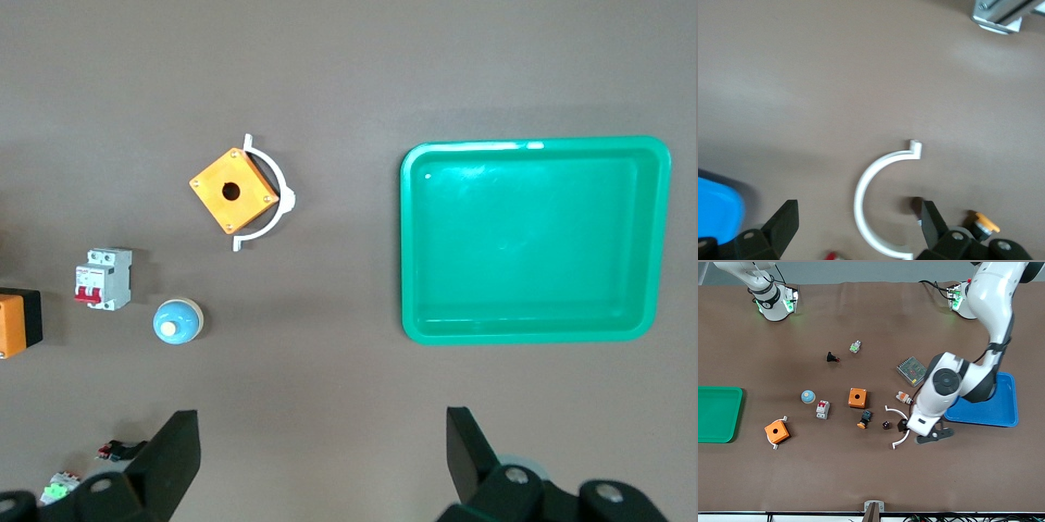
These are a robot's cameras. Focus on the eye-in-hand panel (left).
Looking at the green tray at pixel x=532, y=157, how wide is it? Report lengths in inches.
13.2 inches.
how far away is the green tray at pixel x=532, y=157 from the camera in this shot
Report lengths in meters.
0.534 meters.
